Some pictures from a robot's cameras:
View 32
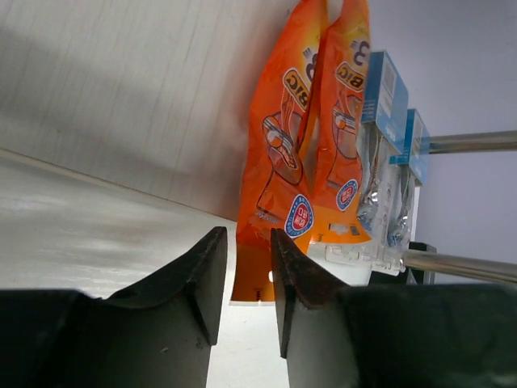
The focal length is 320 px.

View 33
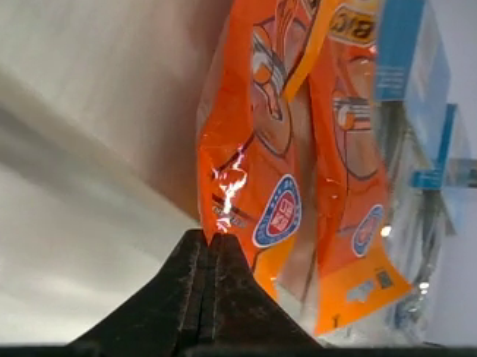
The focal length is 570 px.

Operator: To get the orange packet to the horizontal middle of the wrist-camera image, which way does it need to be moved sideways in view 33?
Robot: left
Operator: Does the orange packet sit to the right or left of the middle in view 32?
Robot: right
